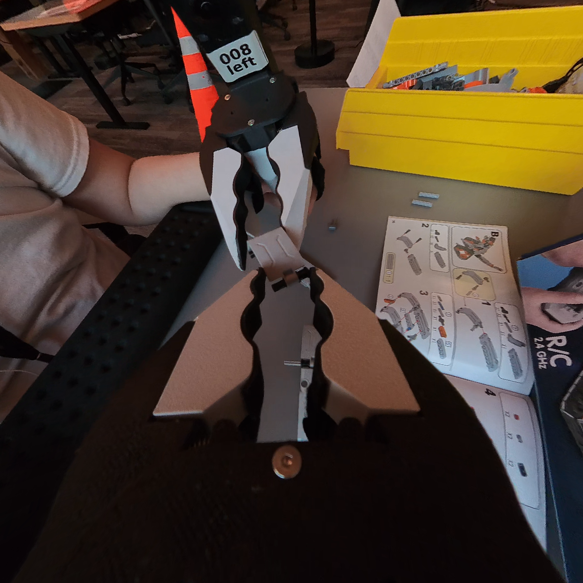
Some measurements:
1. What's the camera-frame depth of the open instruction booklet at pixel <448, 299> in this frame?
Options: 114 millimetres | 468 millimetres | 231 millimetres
231 millimetres
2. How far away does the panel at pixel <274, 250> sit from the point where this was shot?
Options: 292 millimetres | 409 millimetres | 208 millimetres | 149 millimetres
149 millimetres
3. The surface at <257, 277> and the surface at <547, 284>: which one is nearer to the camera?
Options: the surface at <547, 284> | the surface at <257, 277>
the surface at <257, 277>
